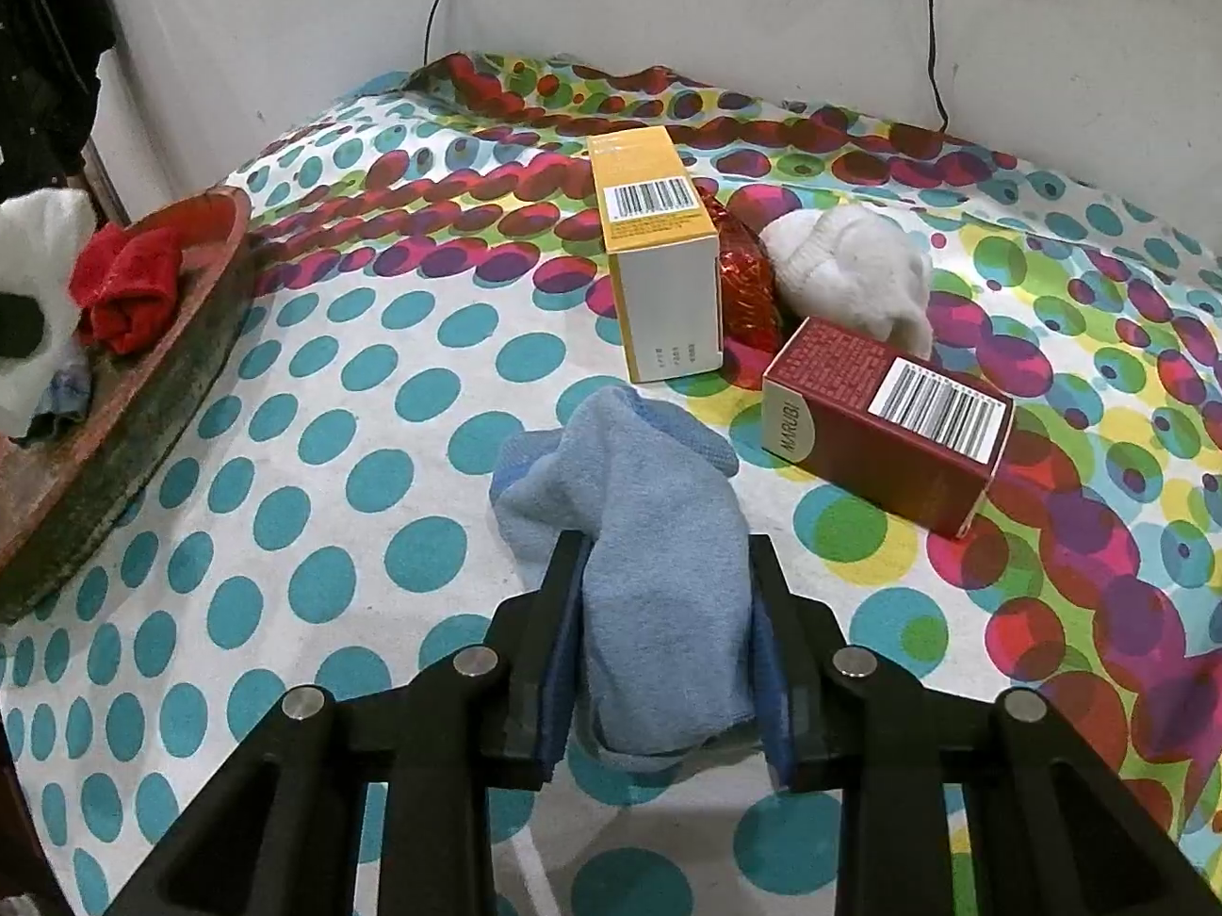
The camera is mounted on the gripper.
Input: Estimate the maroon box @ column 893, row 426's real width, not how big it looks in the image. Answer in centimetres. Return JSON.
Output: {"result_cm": 3.9}
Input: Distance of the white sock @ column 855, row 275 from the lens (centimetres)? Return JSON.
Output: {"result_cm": 15.3}
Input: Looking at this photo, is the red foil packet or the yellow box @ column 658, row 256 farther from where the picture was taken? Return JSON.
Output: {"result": "red foil packet"}
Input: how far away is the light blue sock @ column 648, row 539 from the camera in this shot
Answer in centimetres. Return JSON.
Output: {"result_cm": 10.1}
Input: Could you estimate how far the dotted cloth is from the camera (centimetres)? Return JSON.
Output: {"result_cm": 16.9}
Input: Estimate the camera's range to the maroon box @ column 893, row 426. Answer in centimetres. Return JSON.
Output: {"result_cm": 12.8}
